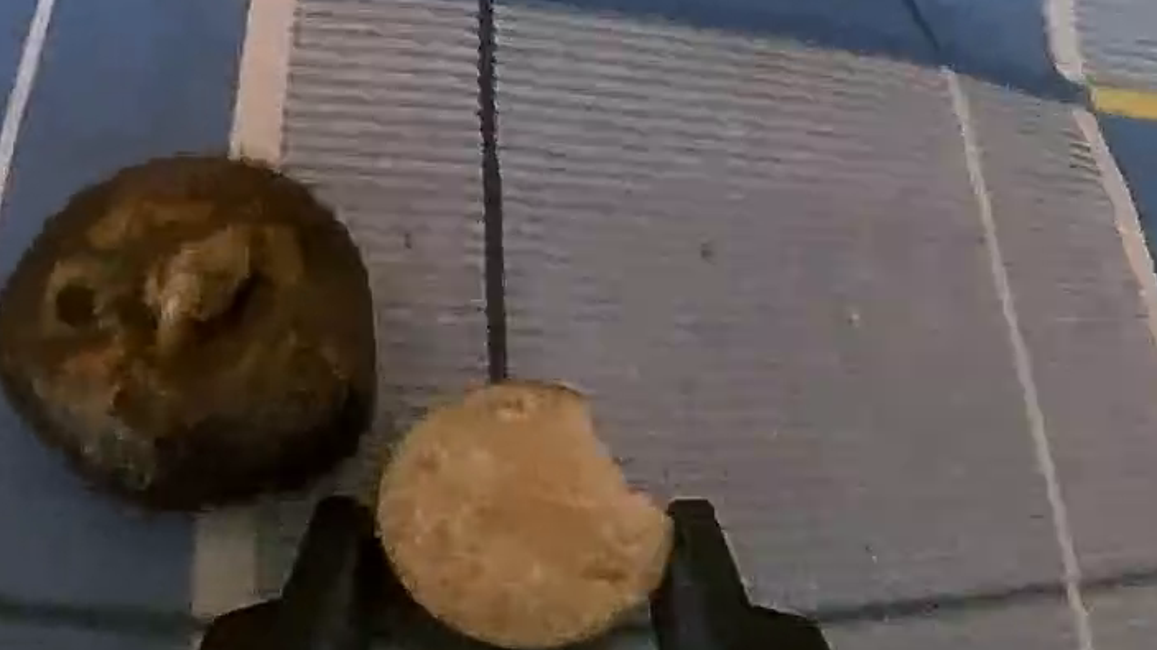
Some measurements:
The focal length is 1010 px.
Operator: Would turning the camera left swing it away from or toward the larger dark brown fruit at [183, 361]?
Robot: Toward
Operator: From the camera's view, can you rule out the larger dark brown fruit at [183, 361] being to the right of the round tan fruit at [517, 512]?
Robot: Yes
